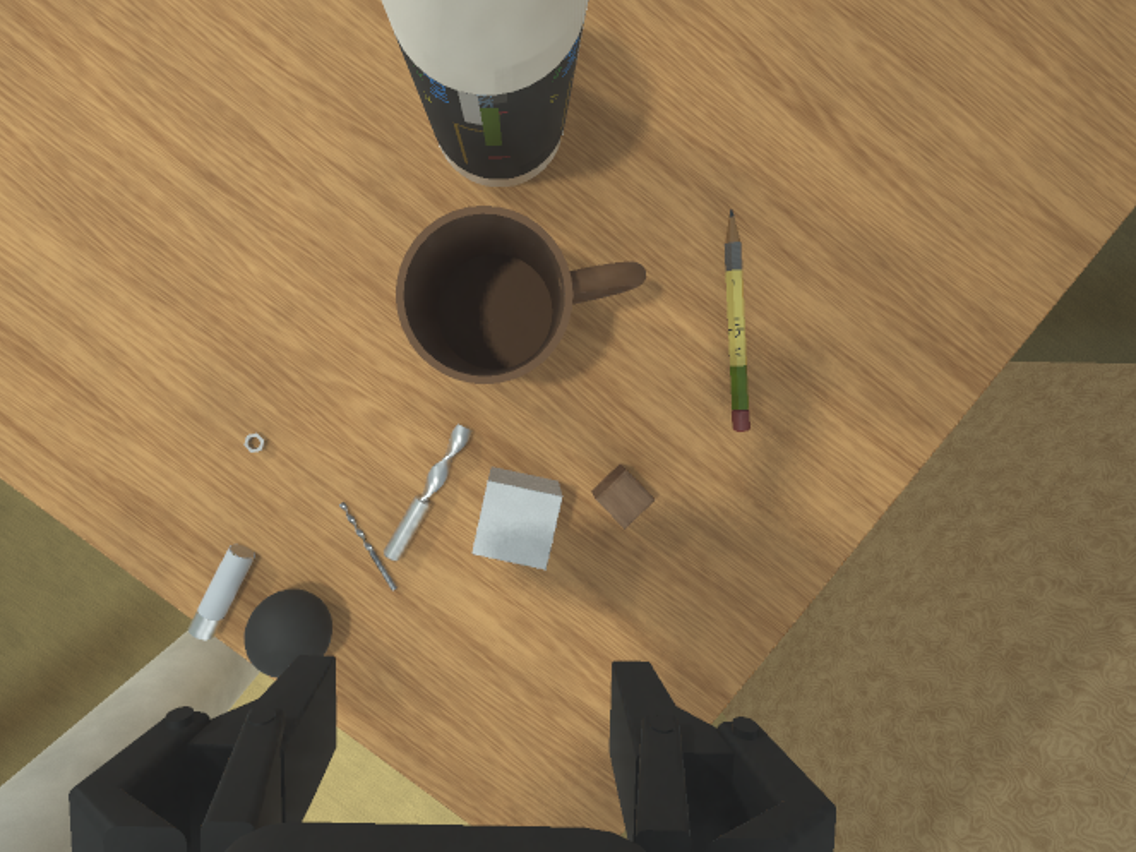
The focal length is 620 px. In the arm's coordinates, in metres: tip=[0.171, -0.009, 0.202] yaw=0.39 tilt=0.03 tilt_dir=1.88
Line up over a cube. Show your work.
Cube: at (518, 518)
Spot straight below the gripper: (498, 517)
Error right in the picture: about 0.009 m
Error up in the picture: about -0.001 m
Picture right, in the arm's axes = (cos(yaw), sin(yaw)) = (cos(0.39), sin(0.39)) = (0.925, 0.380)
Picture up, in the arm's axes = (-sin(yaw), cos(yaw)) = (-0.380, 0.925)
Move = error right * picture right + error up * picture up = 0.009 * (0.925, 0.380) + (-0.001) * (-0.380, 0.925) = (0.009, 0.002) m
Target = tip + move = (0.171, -0.009) + (0.009, 0.002) = (0.180, -0.007) m
Distance to move = sqrt(0.009^2 + 0.002^2) = 0.009 m
Lined up before the move (within 0.02 m)? 0.009 < 0.02, so yes
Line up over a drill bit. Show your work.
Drill bit: at (429, 491)
Spot straight below the gripper: (498, 517)
Error right in the picture: about -0.038 m
Error up in the picture: about 0.006 m
Picture right, in the arm's axes = (cos(yaw), sin(yaw)) = (cos(0.39), sin(0.39)) = (0.925, 0.380)
Picture up, in the arm's axes = (-sin(yaw), cos(yaw)) = (-0.380, 0.925)
Move = error right * picture right + error up * picture up = -0.038 * (0.925, 0.380) + 0.006 * (-0.380, 0.925) = (-0.037, -0.009) m
Target = tip + move = (0.171, -0.009) + (-0.037, -0.009) = (0.134, -0.018) m
Distance to move = sqrt((-0.037)^2 + (-0.009)^2) = 0.038 m
Lined up before the move (within 0.02 m)? 0.038 >= 0.02, so no
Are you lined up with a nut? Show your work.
Nut: at (251, 446)
Spot straight below the gripper: (498, 517)
Error right in the picture: about -0.135 m
Error up in the picture: about 0.027 m
Picture right, in the arm's axes = (cos(yaw), sin(yaw)) = (cos(0.39), sin(0.39)) = (0.925, 0.380)
Picture up, in the arm's axes = (-sin(yaw), cos(yaw)) = (-0.380, 0.925)
Move = error right * picture right + error up * picture up = -0.135 * (0.925, 0.380) + 0.027 * (-0.380, 0.925) = (-0.135, -0.026) m
Target = tip + move = (0.171, -0.009) + (-0.135, -0.026) = (0.036, -0.035) m
Distance to move = sqrt((-0.135)^2 + (-0.026)^2) = 0.137 m
Lined up (within 0.02 m)? 0.137 >= 0.02, so no
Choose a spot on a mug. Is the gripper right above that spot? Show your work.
Mug: at (494, 294)
Spot straight below the gripper: (498, 517)
Error right in the picture: about -0.005 m
Error up in the picture: about 0.110 m
Picture right, in the arm's axes = (cos(yaw), sin(yaw)) = (cos(0.39), sin(0.39)) = (0.925, 0.380)
Picture up, in the arm's axes = (-sin(yaw), cos(yaw)) = (-0.380, 0.925)
Move = error right * picture right + error up * picture up = -0.005 * (0.925, 0.380) + 0.110 * (-0.380, 0.925) = (-0.046, 0.100) m
Target = tip + move = (0.171, -0.009) + (-0.046, 0.100) = (0.125, 0.091) m
Distance to move = sqrt((-0.046)^2 + 0.100^2) = 0.110 m
Lined up (within 0.02 m)? 0.110 >= 0.02, so no
